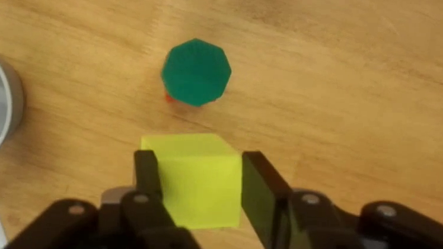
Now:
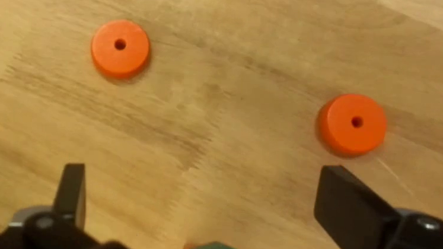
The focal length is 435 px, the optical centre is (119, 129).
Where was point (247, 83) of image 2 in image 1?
out of view
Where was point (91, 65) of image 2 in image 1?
out of view
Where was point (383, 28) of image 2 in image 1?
out of view
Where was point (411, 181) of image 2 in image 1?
out of view
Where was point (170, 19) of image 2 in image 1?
out of view
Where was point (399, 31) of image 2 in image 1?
out of view
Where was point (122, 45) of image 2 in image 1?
out of view
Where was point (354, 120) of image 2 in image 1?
out of view
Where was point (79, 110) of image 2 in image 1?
out of view
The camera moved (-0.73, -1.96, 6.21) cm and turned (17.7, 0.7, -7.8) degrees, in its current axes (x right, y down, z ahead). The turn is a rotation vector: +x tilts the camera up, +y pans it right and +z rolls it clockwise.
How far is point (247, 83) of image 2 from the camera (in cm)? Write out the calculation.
Match in image 1: out of view, so can't triangulate
Estimated depth ≈ 27.1 cm
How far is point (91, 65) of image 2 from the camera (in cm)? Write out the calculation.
Match in image 1: out of view, so can't triangulate
Estimated depth ≈ 27.5 cm
